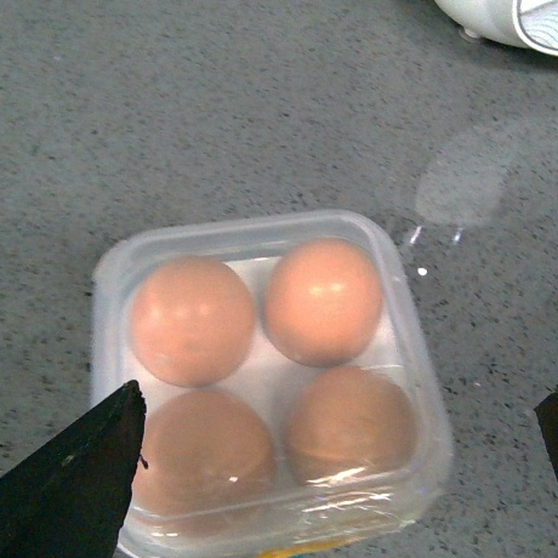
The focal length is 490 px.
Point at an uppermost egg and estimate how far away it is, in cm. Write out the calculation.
Pixel: (324, 291)
Opposite edges: (266, 302), (382, 302)
Size in the image = 382 - 266 = 116 px
Real size ~ 3.8 cm
Depth = focal length * real size / size in the image = 490 * 3.8 / 116 = 16.1 cm
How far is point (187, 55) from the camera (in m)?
0.286
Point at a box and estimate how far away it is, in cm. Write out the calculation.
Pixel: (369, 506)
Opposite edges: (241, 219), (289, 544)
Size in the image = sqrt((289 - 241)**2 + (544 - 219)**2) = 329 px
Real size ~ 9.7 cm
Depth = focal length * real size / size in the image = 490 * 9.7 / 329 = 14.4 cm
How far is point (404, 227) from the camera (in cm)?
24.1
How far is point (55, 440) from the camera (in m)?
0.079
